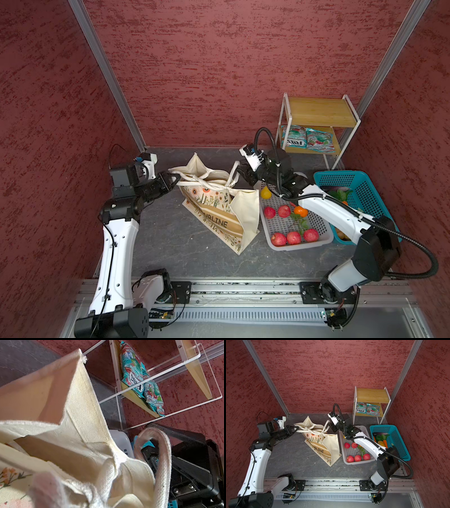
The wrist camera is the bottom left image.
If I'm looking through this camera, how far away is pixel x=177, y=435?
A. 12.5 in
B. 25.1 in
A
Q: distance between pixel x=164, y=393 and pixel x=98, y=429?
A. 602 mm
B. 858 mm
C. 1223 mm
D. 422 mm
B
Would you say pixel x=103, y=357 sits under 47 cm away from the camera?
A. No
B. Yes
A
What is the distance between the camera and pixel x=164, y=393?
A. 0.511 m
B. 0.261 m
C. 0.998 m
C
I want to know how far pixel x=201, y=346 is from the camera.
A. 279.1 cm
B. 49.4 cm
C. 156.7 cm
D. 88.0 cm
D
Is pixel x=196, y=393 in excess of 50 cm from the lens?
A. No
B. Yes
B
